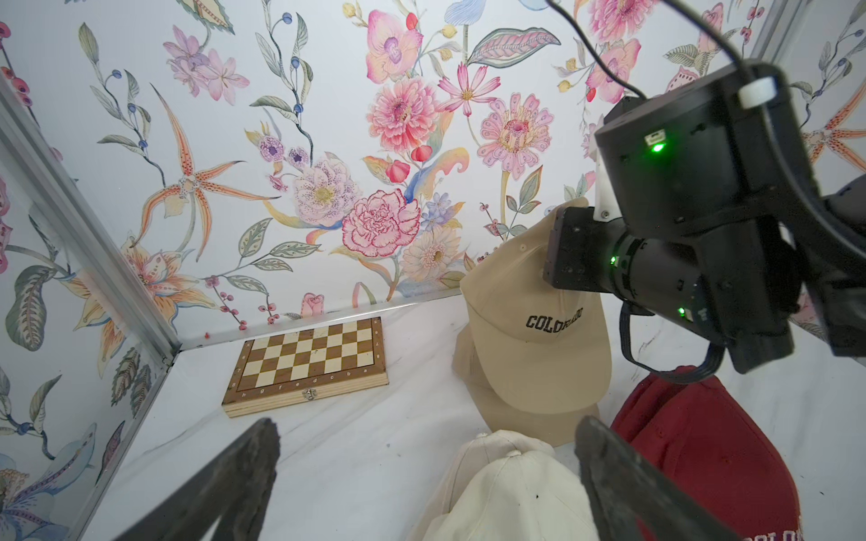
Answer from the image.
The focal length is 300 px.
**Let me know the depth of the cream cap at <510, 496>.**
0.25 m

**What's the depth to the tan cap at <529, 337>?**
0.35 m

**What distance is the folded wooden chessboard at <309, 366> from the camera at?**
0.48 m

